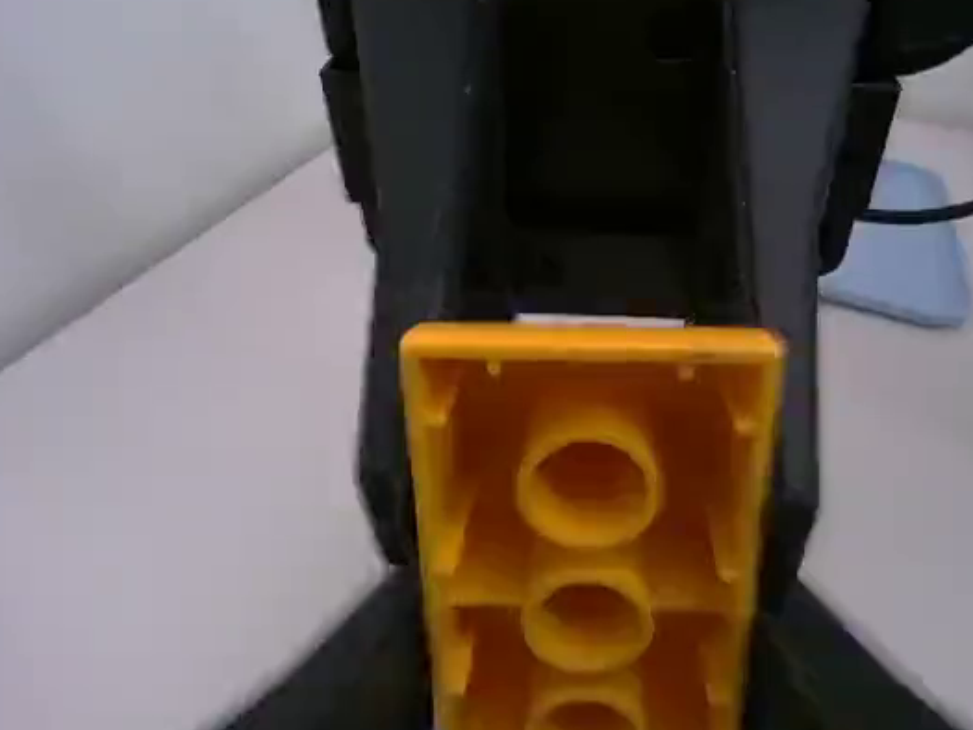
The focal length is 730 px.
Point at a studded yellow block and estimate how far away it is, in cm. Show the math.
Location: (593, 460)
Edge pixels: (419, 533), (758, 533)
Size in the image = 758 - 419 = 339 px
True size ≈ 3.1 cm
Depth = focal length × true size / size in the image = 730 × 3.1 / 339 = 6.7 cm
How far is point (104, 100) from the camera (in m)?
0.43
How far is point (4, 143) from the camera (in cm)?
38.3
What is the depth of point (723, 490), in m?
0.07
